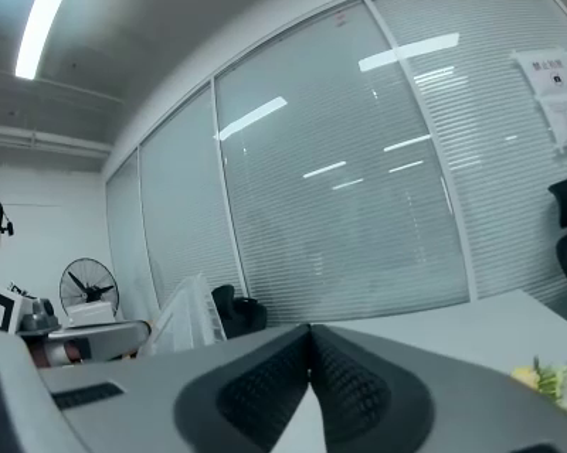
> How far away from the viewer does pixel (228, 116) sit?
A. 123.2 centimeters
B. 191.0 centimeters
A
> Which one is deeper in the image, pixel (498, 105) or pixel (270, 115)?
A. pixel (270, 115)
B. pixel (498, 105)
A
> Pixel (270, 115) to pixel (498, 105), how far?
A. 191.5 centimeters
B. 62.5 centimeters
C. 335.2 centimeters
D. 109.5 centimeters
D
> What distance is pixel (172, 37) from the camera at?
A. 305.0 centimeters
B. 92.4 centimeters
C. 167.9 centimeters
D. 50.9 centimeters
C
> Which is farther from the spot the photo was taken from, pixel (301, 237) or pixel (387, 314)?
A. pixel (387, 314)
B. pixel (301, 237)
B
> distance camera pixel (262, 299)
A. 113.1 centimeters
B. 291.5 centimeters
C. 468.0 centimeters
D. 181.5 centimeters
A
